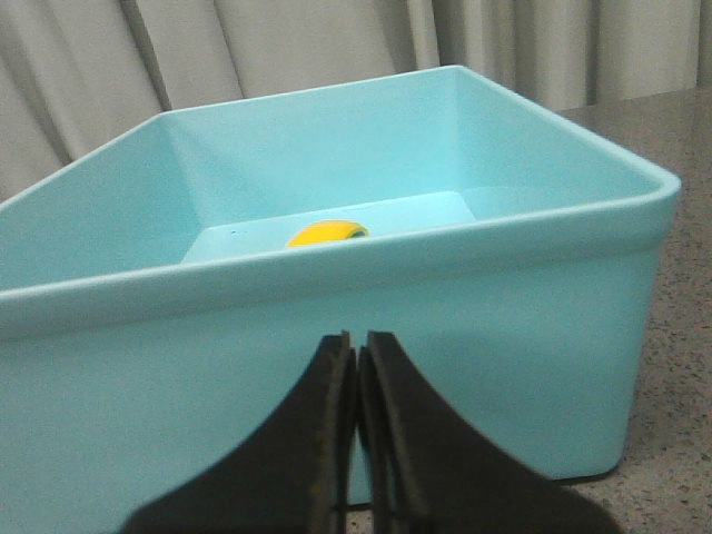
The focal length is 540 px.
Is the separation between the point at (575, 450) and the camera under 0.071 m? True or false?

False

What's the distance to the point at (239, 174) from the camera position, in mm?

About 443 mm

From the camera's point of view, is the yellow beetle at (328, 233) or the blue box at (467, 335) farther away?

The yellow beetle

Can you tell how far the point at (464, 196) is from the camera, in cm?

About 42.2 cm

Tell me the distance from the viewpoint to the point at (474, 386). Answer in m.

About 0.160 m

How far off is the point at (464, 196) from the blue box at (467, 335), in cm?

About 28.2 cm

